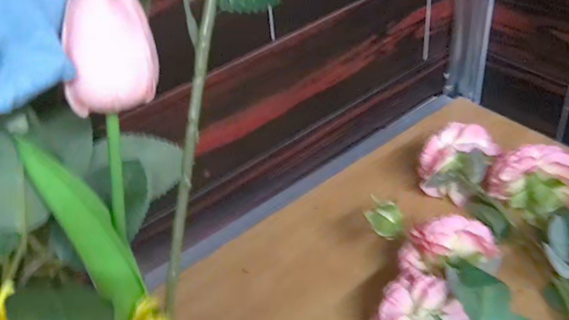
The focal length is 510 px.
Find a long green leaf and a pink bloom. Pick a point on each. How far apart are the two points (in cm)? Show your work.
Long green leaf: pixel (75, 204), depth: about 18.3 cm
Pink bloom: pixel (105, 23), depth: about 16.5 cm
Offset in the image plane: about 5.9 cm
Depth offset = 18.3 - 16.5 = 1.8 cm
Straight-line distance = sqrt(offset in the image plane^2 + depth offset^2) = sqrt(5.9^2 + 1.8^2) = 6.2 cm
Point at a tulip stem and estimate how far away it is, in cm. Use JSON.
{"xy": [111, 121], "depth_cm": 18.6}
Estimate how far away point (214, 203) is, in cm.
51.6
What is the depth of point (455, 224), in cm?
39.5
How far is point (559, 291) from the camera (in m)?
0.398
